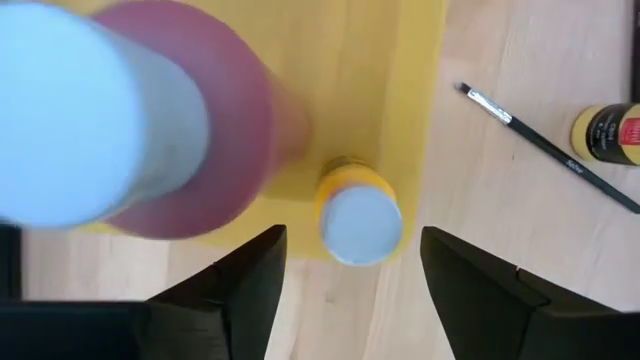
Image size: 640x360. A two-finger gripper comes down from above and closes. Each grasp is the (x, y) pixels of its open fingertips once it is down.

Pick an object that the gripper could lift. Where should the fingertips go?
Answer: [[297, 223], [411, 186]]

